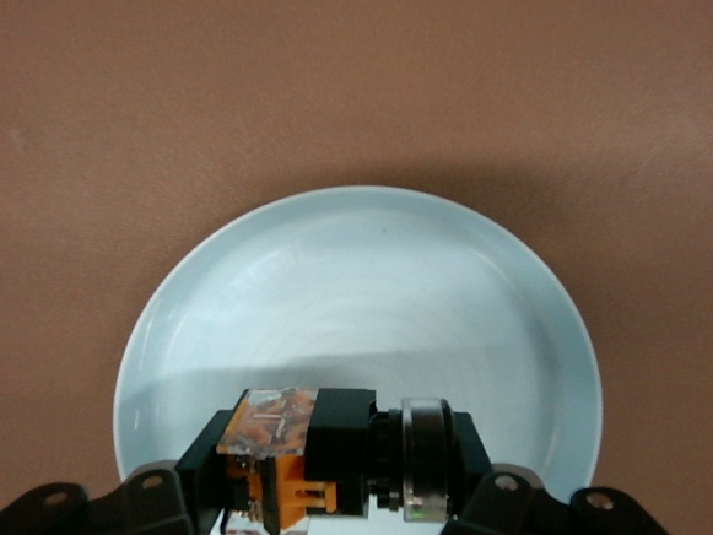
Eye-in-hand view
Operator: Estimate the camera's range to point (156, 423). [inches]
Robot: 7.4
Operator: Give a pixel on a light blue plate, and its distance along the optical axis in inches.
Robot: (355, 275), 7.3 in
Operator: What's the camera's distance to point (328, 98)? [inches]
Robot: 7.2
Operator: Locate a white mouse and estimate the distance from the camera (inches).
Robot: not in frame
